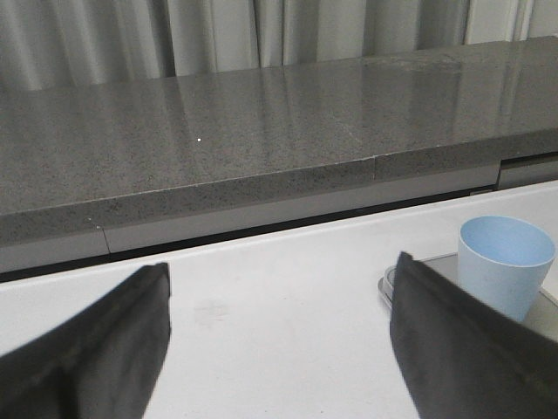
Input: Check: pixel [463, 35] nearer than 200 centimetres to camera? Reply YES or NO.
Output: YES
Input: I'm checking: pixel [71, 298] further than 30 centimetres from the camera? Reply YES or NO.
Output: YES
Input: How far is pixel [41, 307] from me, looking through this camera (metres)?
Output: about 0.502 metres
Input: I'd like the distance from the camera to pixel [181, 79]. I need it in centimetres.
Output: about 105.6 centimetres
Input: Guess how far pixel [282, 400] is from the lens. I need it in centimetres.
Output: about 38.3 centimetres
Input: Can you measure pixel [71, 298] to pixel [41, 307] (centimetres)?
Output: about 3.2 centimetres
